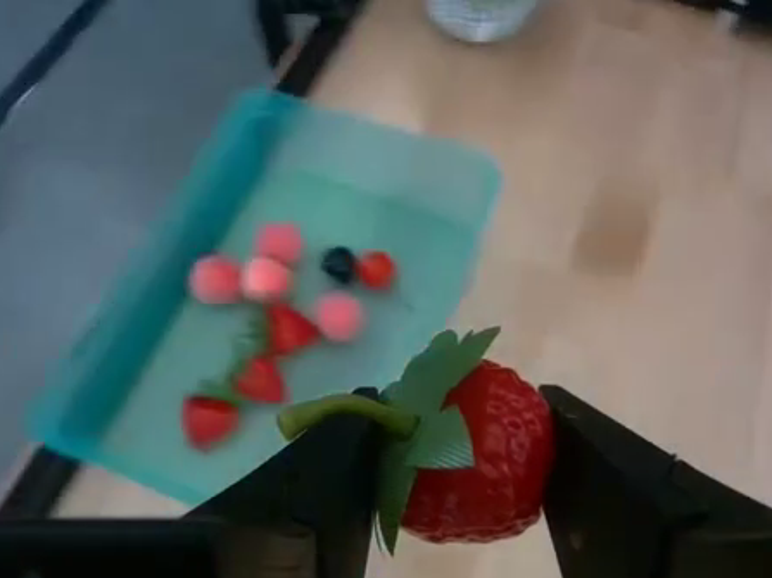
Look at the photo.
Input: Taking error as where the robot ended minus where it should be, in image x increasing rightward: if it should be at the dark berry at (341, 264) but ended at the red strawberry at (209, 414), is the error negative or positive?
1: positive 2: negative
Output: 2
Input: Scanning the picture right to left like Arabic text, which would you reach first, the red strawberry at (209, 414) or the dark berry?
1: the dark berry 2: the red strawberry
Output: 1
